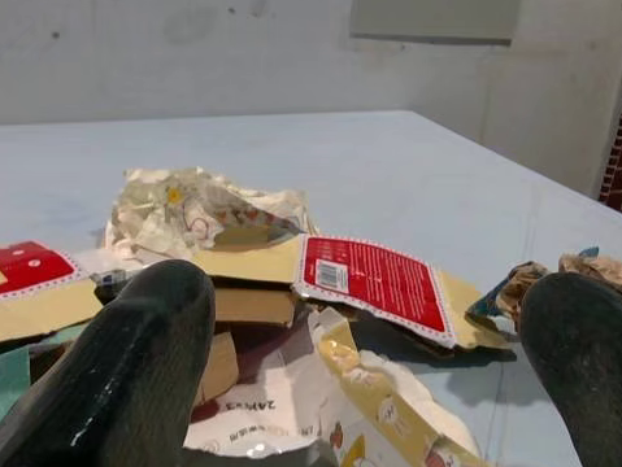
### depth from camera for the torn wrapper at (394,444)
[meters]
0.176 m

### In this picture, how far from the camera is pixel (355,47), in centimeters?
89.9 cm

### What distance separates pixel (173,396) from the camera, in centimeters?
8.1 cm

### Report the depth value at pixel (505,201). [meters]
0.524 m

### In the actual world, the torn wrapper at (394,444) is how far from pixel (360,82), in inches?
32.2 in

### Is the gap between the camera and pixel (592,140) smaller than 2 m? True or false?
True

